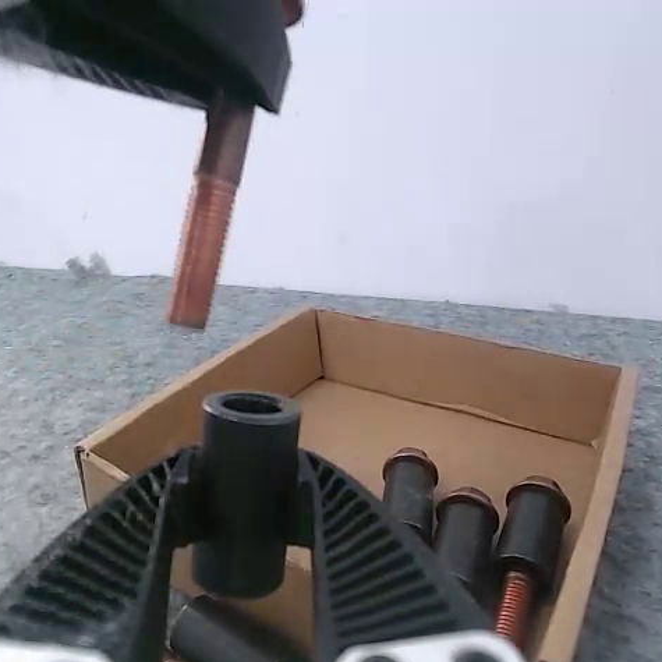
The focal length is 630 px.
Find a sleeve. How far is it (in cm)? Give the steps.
Position in the image: (247, 467)
Opposite edges: (240, 597), (253, 392)
Apparent span = sqrt((253 - 240)**2 + (597 - 392)**2) = 205 px
Actual span ~ 3.8 cm
Distance = focal length * actual span / apparent span = 630 * 3.8 / 205 = 11.7 cm
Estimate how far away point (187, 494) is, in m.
0.11
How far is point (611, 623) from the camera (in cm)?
19.0
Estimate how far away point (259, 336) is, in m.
0.29
